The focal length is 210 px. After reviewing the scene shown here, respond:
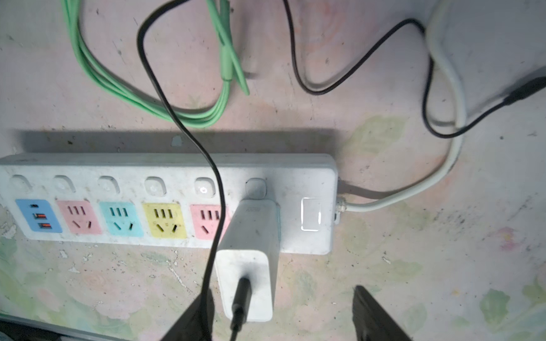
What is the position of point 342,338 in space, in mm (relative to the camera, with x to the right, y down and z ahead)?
(87, 198, 255)

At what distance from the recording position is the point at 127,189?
0.18m

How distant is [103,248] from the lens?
254mm

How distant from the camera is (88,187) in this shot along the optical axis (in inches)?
7.25

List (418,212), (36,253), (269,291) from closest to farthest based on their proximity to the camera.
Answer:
1. (269,291)
2. (418,212)
3. (36,253)

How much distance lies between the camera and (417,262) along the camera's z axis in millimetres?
203

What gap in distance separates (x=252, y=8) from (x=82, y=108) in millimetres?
168

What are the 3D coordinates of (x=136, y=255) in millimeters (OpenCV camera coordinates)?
(-160, 94, 250)

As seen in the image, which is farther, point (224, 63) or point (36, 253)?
point (36, 253)

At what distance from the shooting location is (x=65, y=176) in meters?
0.18

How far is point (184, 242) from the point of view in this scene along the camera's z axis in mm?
192

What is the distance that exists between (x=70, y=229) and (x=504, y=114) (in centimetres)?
37.6

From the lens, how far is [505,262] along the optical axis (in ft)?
0.62

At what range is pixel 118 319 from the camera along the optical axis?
0.30m

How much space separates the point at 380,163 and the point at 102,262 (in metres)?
0.33

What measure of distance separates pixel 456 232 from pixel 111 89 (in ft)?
1.06

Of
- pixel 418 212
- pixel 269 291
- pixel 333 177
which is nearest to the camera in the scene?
pixel 269 291

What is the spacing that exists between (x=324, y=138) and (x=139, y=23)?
162mm

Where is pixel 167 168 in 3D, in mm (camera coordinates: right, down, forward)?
(-82, -1, 168)

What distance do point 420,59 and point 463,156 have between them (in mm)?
80

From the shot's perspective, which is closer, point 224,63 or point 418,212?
point 224,63

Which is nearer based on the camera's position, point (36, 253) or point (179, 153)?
point (179, 153)

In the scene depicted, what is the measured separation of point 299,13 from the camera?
14.7 centimetres
